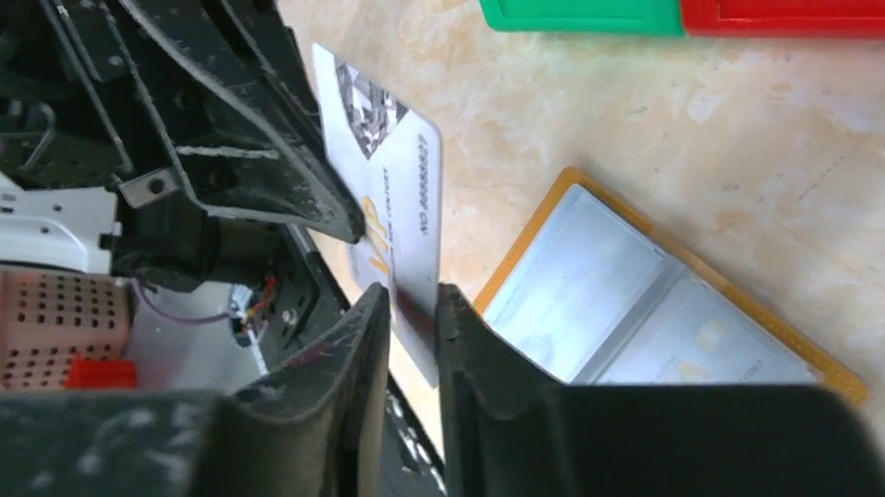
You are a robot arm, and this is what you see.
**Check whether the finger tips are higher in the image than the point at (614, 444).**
yes

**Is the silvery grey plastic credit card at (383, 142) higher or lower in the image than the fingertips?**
higher

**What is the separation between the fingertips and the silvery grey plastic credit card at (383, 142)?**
50 millimeters

